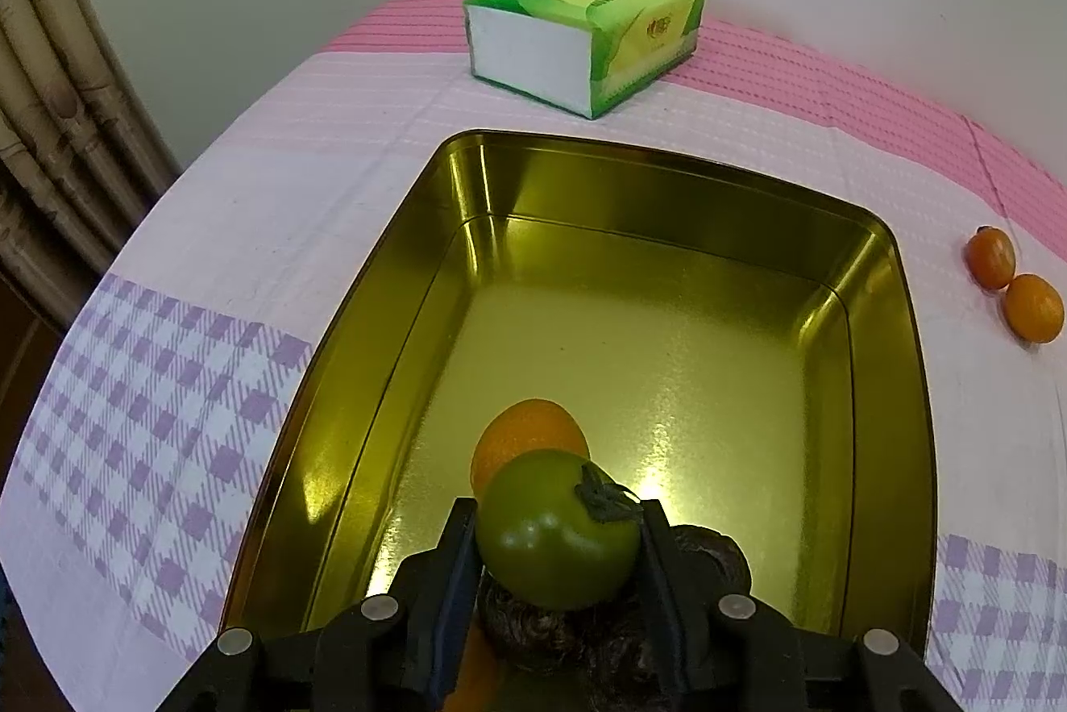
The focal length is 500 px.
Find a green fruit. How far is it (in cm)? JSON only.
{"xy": [558, 530], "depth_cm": 9.3}
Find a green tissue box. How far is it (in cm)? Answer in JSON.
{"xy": [580, 36], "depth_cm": 20.5}
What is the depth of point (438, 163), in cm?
16.3
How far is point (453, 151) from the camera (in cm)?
16.7
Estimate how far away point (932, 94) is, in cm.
28.8
